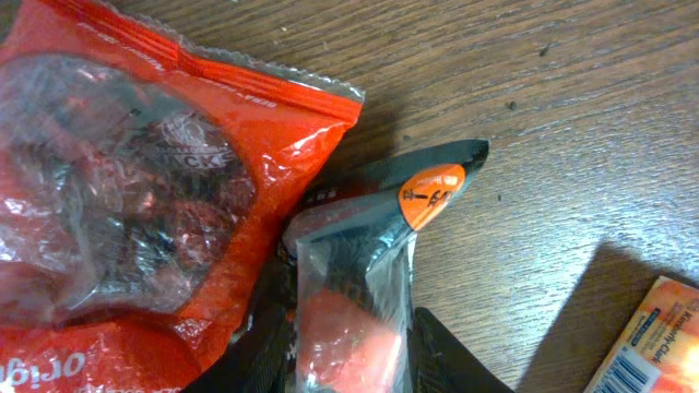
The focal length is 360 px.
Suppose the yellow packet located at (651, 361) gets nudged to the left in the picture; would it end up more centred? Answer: yes
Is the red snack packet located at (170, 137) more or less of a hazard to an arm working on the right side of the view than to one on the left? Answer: less
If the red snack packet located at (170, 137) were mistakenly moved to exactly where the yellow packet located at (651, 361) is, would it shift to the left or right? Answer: right
